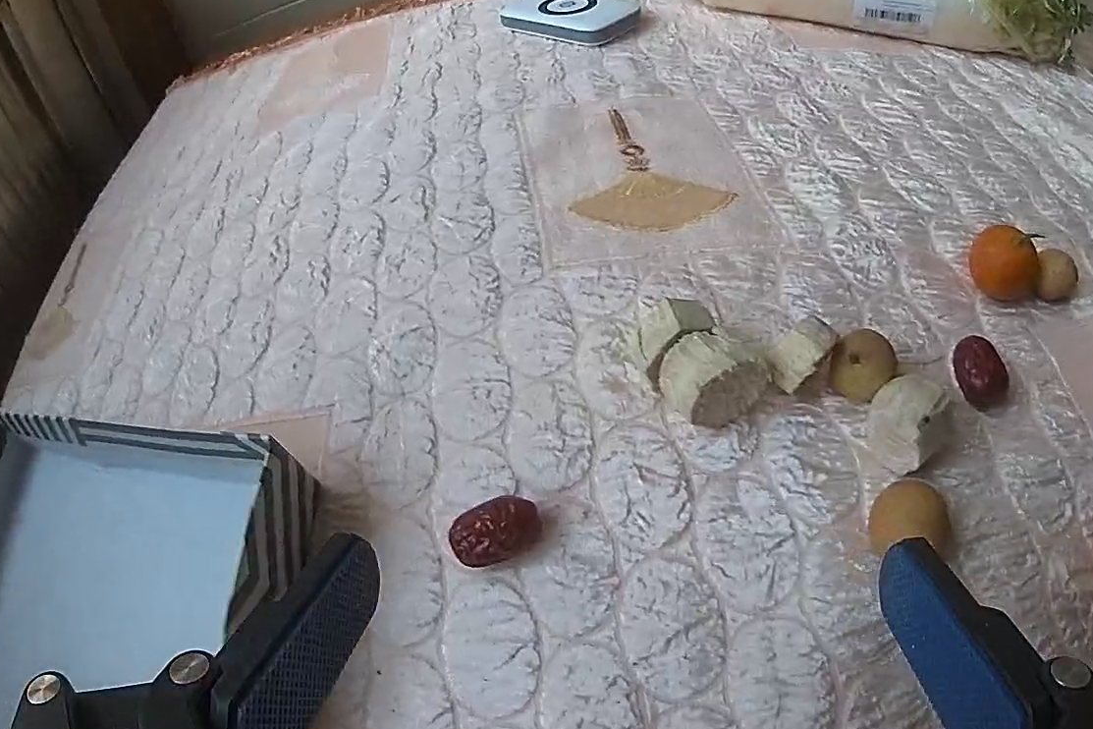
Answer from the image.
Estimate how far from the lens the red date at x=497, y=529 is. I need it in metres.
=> 0.173 metres
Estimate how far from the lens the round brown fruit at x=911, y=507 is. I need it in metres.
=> 0.163 metres
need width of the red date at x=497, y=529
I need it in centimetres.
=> 1.8 centimetres
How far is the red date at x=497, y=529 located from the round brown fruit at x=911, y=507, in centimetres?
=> 12.3 centimetres
